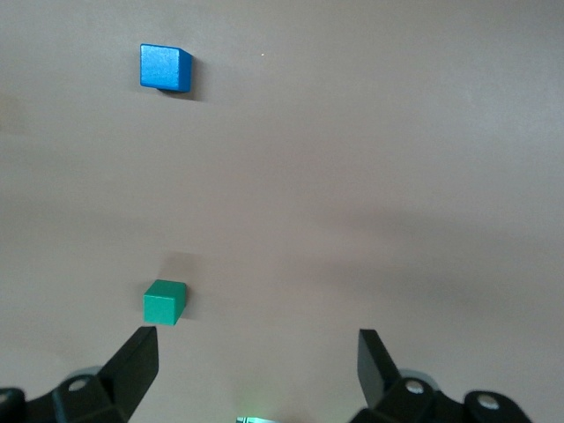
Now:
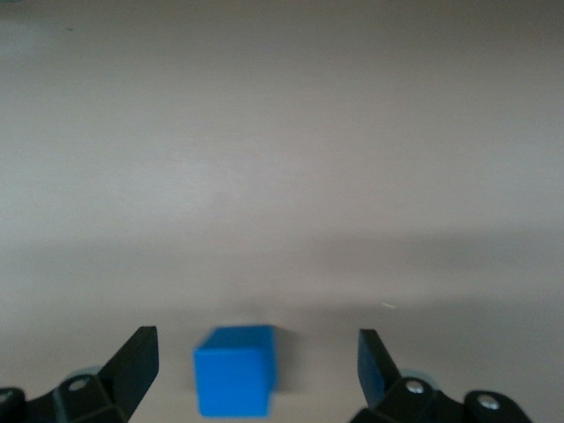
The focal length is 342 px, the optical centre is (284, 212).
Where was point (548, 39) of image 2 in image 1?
out of view
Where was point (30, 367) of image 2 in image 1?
[26, 57]
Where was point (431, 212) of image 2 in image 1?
[292, 0]
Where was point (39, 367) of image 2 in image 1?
[32, 59]
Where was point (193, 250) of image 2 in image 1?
out of view
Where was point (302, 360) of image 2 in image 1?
[203, 80]
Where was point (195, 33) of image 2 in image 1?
out of view
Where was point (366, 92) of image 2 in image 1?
out of view
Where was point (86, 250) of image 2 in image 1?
out of view
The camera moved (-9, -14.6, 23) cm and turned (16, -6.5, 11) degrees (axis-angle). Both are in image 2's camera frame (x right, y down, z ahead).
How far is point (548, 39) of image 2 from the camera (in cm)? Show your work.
Same point in image 1: out of view, so can't triangulate
Estimated depth ≈ 24.9 cm
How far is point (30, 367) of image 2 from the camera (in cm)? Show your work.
Same point in image 1: (26, 57)
Lens distortion: small
Corrected for the turn = (26, 57) rotated by (-16, 6.5, -11) degrees = (82, 209)
Parallax in y = 209 - 367 = -158 px
Pixels from centre = 209 - 212 = -3 px
Depth = (focal length × move down - pixels from centre × move ahead) / parallax = (342 × (-14.6) - (-3) × 23) / (-158) = (-4993.2 - (-69)) / (-158) = -4924.2 / (-158) = 31.2 cm
